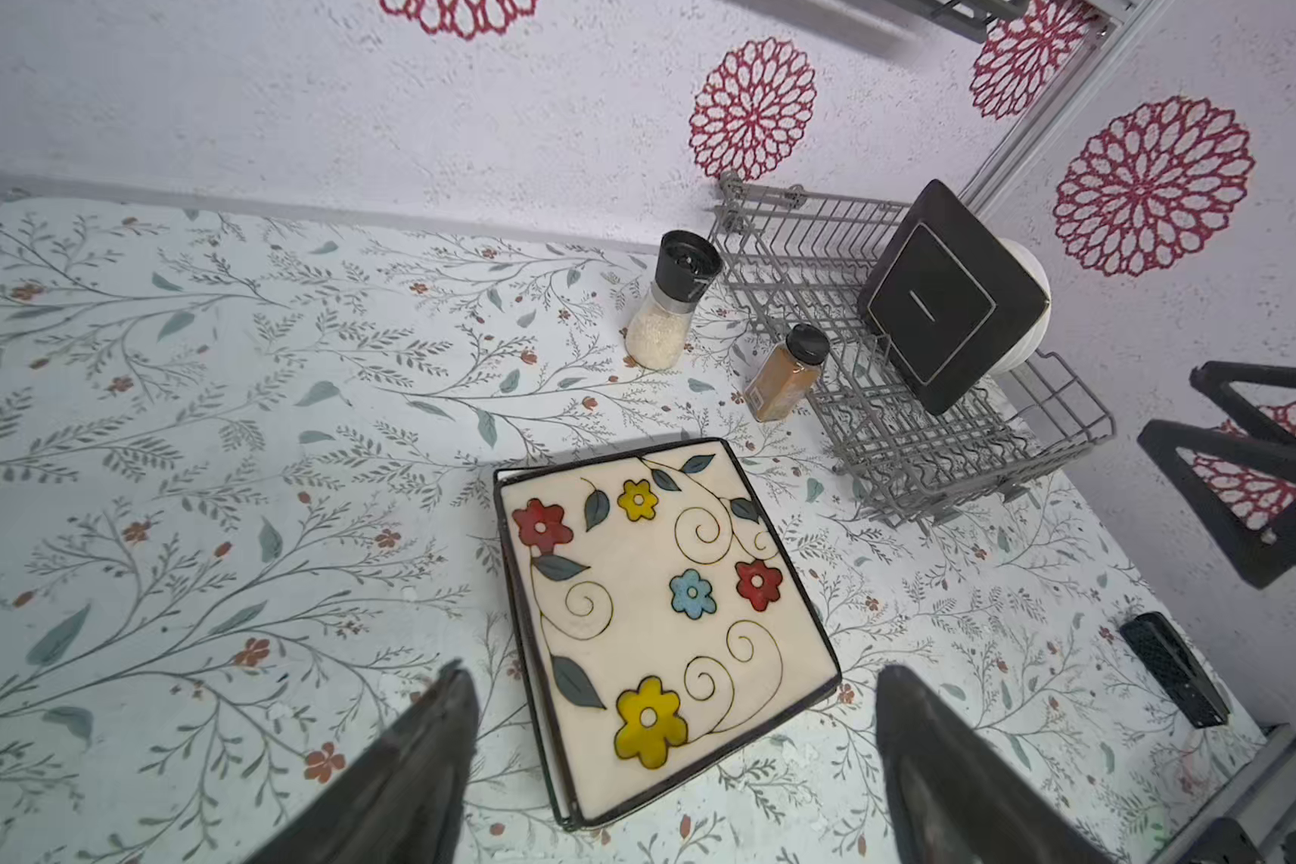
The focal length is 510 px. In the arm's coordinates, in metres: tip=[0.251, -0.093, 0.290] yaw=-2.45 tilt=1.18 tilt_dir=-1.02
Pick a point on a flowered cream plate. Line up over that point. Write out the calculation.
Flowered cream plate: at (668, 609)
Spot straight below the gripper: (520, 809)
Error right in the image: about 0.081 m
Error up in the image: about 0.111 m
Image right, in the arm's axes = (cos(yaw), sin(yaw)) = (cos(-2.45), sin(-2.45)) = (-0.770, -0.638)
Image up, in the arm's axes = (-sin(yaw), cos(yaw)) = (0.638, -0.770)
Move = error right * image right + error up * image up = 0.081 * (-0.770, -0.638) + 0.111 * (0.638, -0.770) = (0.008, -0.137) m
Target = tip + move = (0.251, -0.093) + (0.008, -0.137) = (0.259, -0.230) m
Distance to move = sqrt(0.008^2 + (-0.137)^2) = 0.137 m
Lined up before the move (within 0.02 m)? 0.137 >= 0.02, so no
